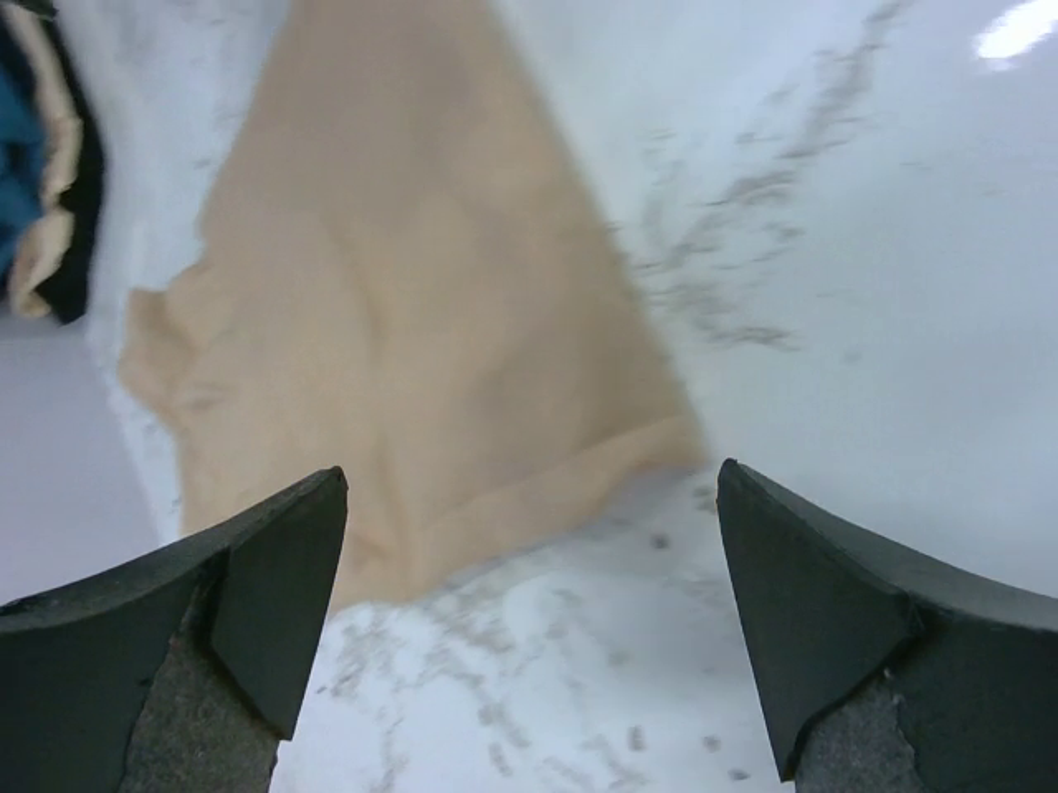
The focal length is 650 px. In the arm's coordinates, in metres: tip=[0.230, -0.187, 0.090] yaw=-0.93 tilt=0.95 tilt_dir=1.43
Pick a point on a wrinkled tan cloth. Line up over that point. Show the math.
Wrinkled tan cloth: pixel (405, 313)
Going straight down, the gripper lands at: (697, 416)
Gap right in the picture: about -0.134 m
Gap up in the picture: about 0.020 m
Picture right, in the arm's axes = (cos(yaw), sin(yaw)) = (cos(-0.93), sin(-0.93)) = (0.598, -0.802)
Picture up, in the arm's axes = (-sin(yaw), cos(yaw)) = (0.802, 0.598)
Move = gap right * picture right + gap up * picture up = -0.134 * (0.598, -0.802) + 0.020 * (0.802, 0.598) = (-0.064, 0.119) m
Target = tip + move = (0.230, -0.187) + (-0.064, 0.119) = (0.166, -0.068) m
Length of the move = sqrt((-0.064)^2 + 0.119^2) = 0.135 m
Lined up before moving (within 0.02 m)? 0.135 >= 0.02, so no
